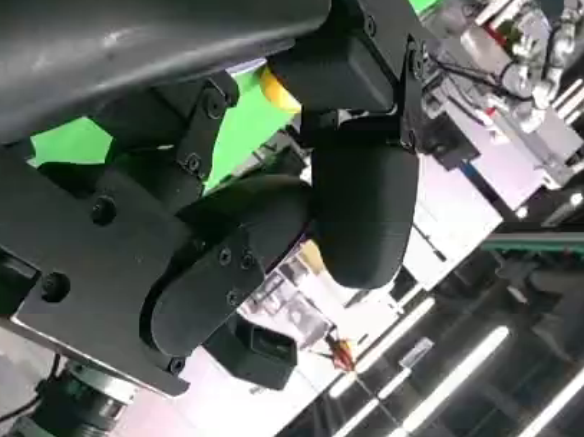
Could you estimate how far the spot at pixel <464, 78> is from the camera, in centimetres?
293 centimetres
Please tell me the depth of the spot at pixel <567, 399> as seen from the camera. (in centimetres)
357 centimetres
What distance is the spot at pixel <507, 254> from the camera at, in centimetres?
561 centimetres
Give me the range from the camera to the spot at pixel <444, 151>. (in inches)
137 inches
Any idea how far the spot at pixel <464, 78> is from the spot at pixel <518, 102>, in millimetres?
392 millimetres
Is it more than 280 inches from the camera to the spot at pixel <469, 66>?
no
